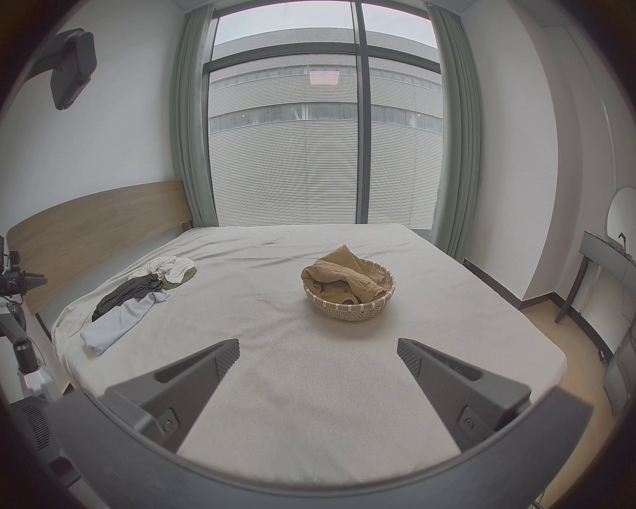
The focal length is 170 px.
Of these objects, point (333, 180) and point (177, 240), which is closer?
point (177, 240)

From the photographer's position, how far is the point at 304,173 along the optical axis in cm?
141.5

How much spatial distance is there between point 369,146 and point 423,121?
1.972 ft

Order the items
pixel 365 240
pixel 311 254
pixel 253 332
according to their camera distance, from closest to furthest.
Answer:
1. pixel 253 332
2. pixel 311 254
3. pixel 365 240

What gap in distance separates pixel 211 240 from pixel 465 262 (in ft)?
7.567

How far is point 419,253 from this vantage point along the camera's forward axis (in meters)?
0.842

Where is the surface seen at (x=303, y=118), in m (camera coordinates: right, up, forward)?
(-0.121, 1.169, 1.235)

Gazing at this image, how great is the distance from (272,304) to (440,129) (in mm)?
1880

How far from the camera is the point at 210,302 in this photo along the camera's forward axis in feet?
1.692

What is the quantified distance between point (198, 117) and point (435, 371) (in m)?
1.892

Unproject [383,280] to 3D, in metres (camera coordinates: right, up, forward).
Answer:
(0.221, -0.086, 0.550)

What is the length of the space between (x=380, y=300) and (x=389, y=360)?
14.3cm

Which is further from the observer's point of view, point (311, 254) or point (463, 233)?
point (463, 233)

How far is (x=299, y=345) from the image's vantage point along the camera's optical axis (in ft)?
1.220

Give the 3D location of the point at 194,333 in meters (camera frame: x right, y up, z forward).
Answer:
(-0.345, -0.221, 0.390)

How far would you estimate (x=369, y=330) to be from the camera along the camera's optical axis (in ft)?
1.325

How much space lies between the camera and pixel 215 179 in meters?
1.396

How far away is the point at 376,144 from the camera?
1.221 metres

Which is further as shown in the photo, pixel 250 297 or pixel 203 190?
pixel 203 190

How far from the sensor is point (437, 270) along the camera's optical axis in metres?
0.671

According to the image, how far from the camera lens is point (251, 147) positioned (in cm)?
131.4

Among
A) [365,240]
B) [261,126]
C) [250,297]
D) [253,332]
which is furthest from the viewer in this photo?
[261,126]

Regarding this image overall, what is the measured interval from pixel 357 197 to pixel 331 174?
0.313 meters
